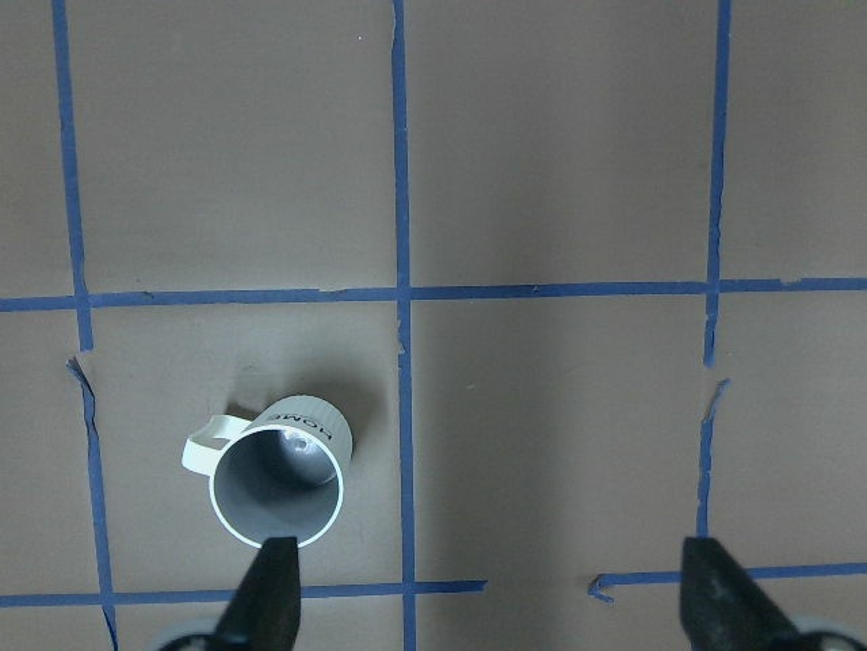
Where in the image can you see the cup? (x=282, y=476)
